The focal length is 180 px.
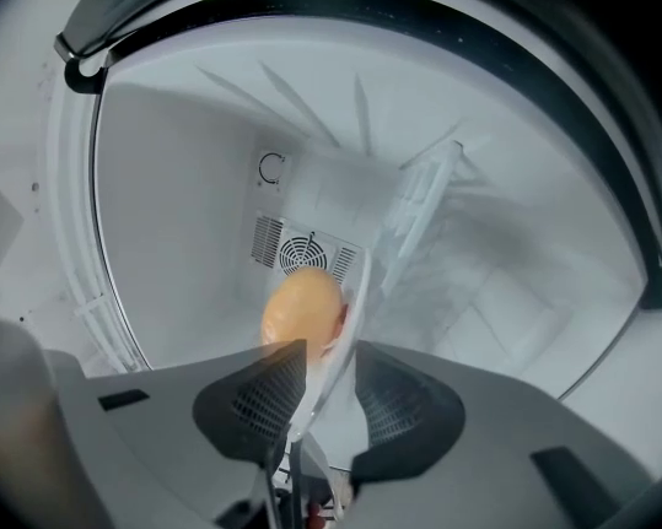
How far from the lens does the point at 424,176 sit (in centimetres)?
9.8

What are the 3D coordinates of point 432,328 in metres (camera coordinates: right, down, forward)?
(0.175, 0.113, 0.292)

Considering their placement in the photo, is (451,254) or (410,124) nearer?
(410,124)

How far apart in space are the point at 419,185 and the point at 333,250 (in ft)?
0.619

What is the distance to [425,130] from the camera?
0.070m

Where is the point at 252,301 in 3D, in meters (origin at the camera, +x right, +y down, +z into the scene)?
(-0.163, 0.078, 0.369)

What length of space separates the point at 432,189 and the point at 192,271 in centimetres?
31.0

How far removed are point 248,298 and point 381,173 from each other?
339mm

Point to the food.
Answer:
[301,309]

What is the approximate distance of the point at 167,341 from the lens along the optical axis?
0.229 m

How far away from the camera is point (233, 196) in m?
0.258

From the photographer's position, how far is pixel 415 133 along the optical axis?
0.253ft

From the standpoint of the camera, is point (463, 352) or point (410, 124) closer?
point (410, 124)

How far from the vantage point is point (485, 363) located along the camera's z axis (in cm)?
16.4

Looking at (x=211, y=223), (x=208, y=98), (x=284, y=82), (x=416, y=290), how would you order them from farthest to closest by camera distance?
(x=416, y=290), (x=211, y=223), (x=208, y=98), (x=284, y=82)

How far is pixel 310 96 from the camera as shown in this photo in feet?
0.245

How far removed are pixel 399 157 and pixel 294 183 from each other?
0.166 meters

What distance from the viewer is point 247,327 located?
0.352 metres
